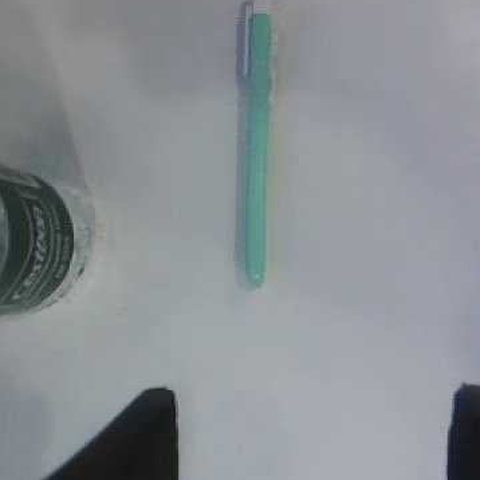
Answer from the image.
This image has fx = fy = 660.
(1) From the jaws, how far left or right is the pen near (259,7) in cm? Format: JSON Positive means left.
Solution: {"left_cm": 2.1}
(2) How far to the side of the end effector does the green label lie in cm? Format: JSON Positive means left.
Solution: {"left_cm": 9.9}
(3) Tell me whether the jaws would still fall short of the green label once pushed 7 centimetres along their axis. Format: JSON
Solution: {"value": true}
